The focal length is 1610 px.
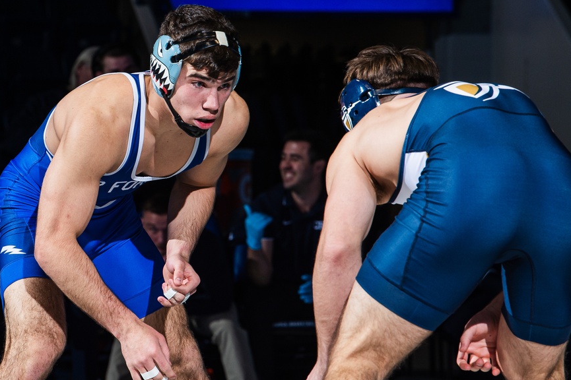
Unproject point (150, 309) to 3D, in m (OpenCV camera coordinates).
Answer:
(-0.48, 0.42, 5.67)

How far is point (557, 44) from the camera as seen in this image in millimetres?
12104

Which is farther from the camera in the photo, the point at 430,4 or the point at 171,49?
the point at 430,4

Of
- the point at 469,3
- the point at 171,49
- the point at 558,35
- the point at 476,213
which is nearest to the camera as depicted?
the point at 476,213

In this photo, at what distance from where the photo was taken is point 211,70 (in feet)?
16.0

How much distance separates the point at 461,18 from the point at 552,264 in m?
10.7

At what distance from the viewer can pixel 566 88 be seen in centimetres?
1183

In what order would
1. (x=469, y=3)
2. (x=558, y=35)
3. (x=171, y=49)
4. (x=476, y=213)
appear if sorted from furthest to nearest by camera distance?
1. (x=469, y=3)
2. (x=558, y=35)
3. (x=171, y=49)
4. (x=476, y=213)

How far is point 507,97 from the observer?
4560mm

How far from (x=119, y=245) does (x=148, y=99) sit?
76 centimetres

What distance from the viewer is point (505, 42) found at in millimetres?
13876

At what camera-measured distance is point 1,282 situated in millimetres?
5414

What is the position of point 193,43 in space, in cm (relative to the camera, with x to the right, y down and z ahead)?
(-28, -45, 494)

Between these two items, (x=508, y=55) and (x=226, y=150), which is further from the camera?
(x=508, y=55)

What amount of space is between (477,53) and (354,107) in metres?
9.38

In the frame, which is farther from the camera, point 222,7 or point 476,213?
point 222,7

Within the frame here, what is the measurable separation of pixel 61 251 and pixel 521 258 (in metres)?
1.32

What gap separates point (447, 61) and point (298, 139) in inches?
190

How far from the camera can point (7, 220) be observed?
552 cm

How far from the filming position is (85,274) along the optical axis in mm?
4718

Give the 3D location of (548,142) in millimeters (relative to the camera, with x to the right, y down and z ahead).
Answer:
(713, -128, 4358)

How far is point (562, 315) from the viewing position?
442cm

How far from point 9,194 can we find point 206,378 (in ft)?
3.17
